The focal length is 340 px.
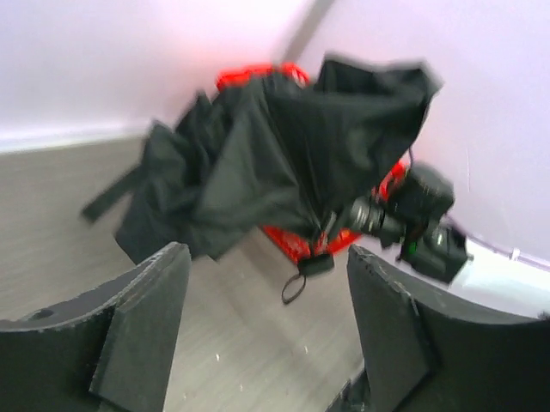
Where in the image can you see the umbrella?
[284, 154]

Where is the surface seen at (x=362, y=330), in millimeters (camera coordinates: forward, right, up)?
(124, 32, -45)

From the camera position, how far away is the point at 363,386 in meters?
0.65

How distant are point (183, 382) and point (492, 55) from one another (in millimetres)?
818

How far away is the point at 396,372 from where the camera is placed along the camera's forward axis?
0.09 m

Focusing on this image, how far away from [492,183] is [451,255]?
0.40m

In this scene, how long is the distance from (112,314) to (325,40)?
944mm

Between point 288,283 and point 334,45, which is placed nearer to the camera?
point 288,283

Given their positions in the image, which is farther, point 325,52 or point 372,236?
point 325,52

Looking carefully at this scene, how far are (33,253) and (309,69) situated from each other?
77.4cm

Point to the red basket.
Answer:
(296, 241)

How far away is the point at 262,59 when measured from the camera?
92.0cm

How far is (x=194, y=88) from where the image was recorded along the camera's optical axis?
841 millimetres

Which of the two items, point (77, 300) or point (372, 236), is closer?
point (77, 300)

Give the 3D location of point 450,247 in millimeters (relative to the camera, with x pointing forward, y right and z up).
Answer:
(430, 224, -51)

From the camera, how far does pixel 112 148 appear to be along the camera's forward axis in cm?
71.0

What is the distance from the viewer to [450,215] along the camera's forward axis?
799 millimetres

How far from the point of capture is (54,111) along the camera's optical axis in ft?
2.08

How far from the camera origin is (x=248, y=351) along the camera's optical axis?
0.59 m
